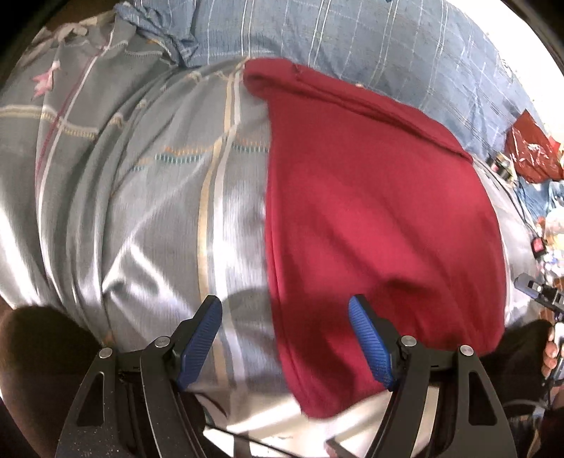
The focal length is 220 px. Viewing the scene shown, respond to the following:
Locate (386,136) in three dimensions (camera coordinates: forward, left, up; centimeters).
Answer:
(24.5, -13.7, 13.3)

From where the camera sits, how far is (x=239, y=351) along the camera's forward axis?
11.0cm

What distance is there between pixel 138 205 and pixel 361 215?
166 mm

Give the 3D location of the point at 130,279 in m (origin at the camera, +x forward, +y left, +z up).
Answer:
(0.110, 0.090, -0.024)

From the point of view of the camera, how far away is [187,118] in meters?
0.19

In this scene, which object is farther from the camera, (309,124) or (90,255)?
(309,124)

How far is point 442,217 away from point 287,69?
28.7 cm

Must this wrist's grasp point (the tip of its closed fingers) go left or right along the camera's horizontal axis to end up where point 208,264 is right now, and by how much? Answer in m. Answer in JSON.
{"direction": "left", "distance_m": 0.043}

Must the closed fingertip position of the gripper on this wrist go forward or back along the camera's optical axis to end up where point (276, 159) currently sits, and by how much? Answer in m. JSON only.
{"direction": "forward", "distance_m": 0.045}

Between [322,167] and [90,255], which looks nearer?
[90,255]

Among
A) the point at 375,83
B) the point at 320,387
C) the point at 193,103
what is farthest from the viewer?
the point at 375,83

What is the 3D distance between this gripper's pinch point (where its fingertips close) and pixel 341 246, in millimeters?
57

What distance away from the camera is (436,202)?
204 millimetres

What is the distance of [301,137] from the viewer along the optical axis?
197 millimetres

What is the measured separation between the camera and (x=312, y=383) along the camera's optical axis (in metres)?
0.11

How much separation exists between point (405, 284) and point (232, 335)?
131mm

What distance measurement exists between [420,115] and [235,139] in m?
0.37

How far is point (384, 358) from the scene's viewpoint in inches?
2.72

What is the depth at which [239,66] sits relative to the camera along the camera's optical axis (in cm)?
30.0

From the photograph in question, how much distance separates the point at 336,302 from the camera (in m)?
0.14

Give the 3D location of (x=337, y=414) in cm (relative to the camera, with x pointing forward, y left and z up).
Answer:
(10.4, -3.6, -11.1)

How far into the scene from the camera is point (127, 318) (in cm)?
10.2

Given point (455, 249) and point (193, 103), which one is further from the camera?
point (193, 103)

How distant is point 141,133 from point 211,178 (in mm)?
112

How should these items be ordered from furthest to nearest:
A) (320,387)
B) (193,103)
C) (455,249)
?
(193,103) > (455,249) > (320,387)

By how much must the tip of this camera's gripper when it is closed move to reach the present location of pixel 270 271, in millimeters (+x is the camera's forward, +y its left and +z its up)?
(5, 6, 15)

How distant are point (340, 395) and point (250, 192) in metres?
0.15
